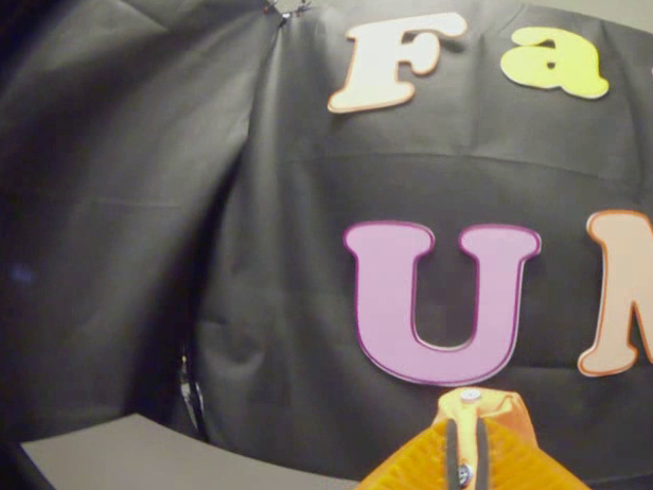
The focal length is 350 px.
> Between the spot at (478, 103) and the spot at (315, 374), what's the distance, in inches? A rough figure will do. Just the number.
24
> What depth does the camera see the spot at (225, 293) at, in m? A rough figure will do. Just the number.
0.61
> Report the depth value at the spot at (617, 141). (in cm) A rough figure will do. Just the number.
41
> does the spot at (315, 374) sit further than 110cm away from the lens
No
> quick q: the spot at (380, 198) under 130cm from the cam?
Yes
